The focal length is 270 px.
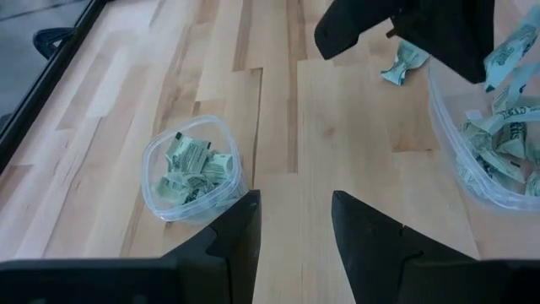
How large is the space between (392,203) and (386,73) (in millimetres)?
143

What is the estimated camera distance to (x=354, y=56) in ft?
1.054

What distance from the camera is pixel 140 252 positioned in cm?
25.7

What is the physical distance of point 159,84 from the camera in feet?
1.251

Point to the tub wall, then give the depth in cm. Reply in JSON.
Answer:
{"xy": [446, 160], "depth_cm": 23.3}

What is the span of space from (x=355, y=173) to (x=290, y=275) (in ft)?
0.342

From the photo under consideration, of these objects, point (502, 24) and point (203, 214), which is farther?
point (502, 24)

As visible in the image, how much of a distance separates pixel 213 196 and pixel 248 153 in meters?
0.085

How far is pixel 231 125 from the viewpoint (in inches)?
12.27

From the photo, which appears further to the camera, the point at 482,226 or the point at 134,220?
the point at 134,220

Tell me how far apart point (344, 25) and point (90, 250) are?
0.305 m

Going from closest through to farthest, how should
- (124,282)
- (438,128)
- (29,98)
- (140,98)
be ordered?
(124,282)
(438,128)
(140,98)
(29,98)

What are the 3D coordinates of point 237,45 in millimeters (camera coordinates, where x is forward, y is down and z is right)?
(385, -154, -49)

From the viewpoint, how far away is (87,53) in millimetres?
474

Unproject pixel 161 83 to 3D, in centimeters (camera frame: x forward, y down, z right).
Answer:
(38.3, -10.0, -15.6)

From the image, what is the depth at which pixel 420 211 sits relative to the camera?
21.7 cm

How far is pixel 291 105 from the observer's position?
0.305 meters

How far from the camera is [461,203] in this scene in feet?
0.701
